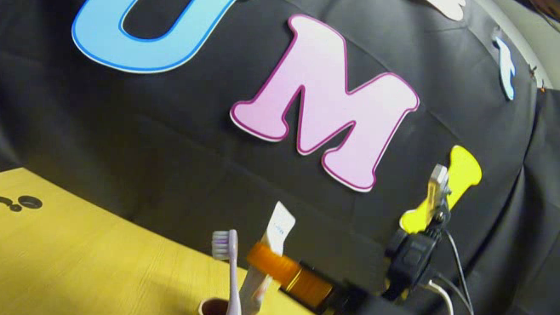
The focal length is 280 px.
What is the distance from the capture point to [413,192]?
0.596m

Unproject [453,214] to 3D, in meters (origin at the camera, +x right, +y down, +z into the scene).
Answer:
(0.496, 0.152, 0.641)

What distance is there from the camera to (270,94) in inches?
19.86

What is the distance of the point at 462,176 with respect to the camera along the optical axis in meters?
0.617

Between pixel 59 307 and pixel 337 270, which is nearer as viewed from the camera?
pixel 59 307

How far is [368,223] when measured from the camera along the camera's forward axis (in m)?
0.613

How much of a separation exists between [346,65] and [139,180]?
1.654 ft

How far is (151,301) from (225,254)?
0.892 ft

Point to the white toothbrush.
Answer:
[231, 285]

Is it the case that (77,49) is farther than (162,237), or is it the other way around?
(162,237)

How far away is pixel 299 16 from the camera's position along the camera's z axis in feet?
1.569

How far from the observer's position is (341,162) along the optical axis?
0.570 meters

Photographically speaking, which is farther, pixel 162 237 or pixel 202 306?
pixel 162 237

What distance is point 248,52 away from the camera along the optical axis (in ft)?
1.562

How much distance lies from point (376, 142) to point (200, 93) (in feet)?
1.249

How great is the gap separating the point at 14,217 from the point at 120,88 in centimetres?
33.4

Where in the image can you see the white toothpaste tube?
(275, 238)

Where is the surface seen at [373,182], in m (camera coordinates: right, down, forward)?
(0.215, 0.058, 0.598)

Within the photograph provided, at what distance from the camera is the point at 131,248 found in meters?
0.427
